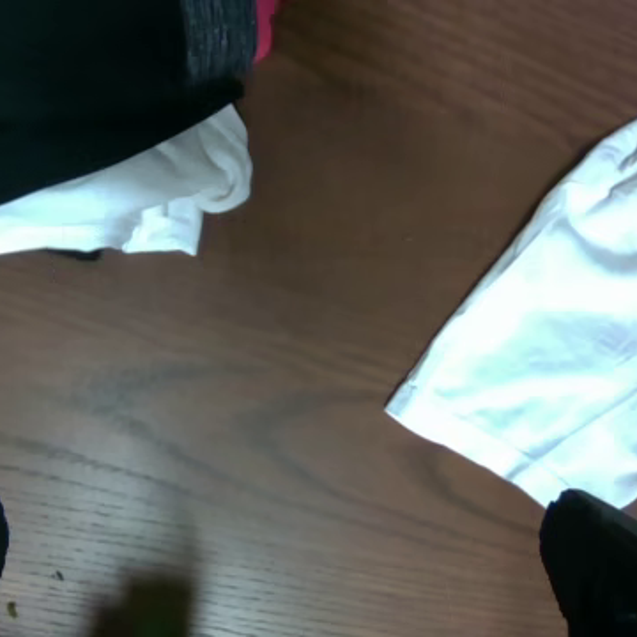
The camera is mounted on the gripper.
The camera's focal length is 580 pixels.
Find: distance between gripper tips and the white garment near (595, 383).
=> Roughly 14.5 in
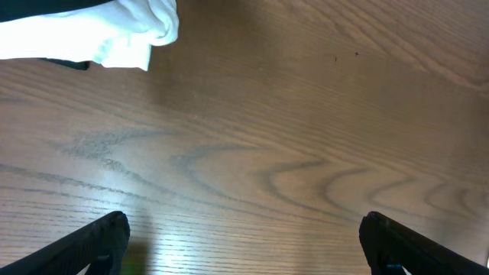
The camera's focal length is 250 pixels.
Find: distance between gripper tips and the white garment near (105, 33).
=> Roughly 8.0 in
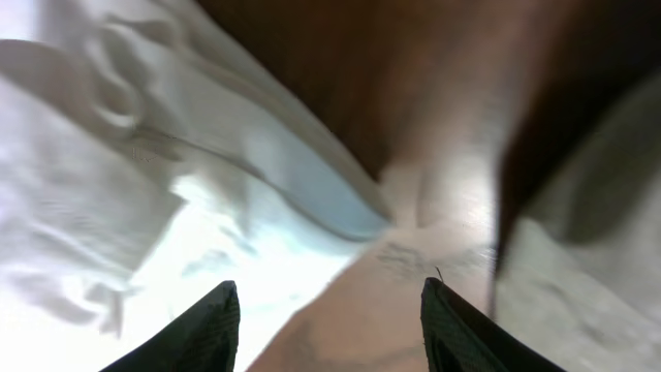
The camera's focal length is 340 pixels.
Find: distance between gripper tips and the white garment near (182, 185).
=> Roughly 2.3 in
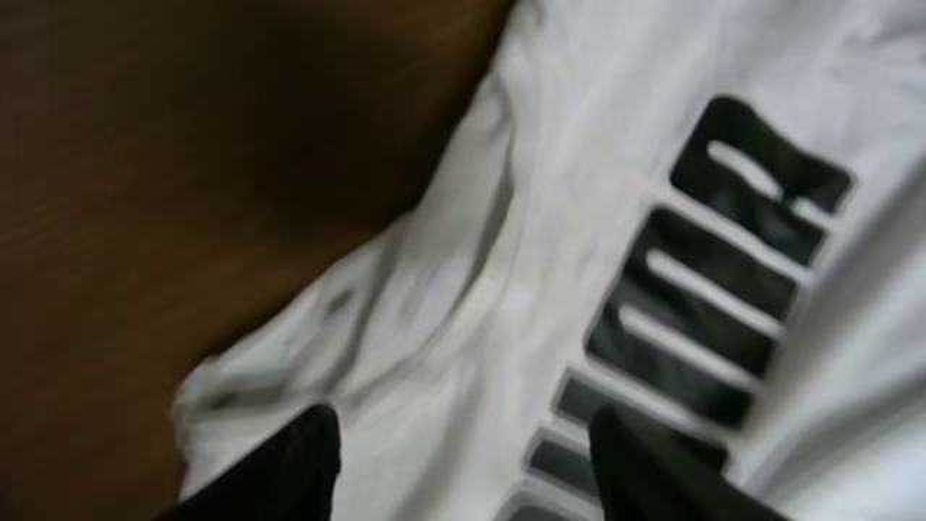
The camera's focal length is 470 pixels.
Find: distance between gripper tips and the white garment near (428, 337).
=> Roughly 4.2 in
